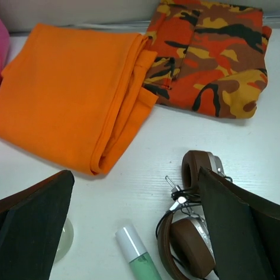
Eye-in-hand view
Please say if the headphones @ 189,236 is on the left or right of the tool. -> right
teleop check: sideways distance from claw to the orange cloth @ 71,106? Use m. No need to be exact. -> left: 0.13 m
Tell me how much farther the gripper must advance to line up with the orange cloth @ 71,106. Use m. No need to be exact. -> 0.25 m
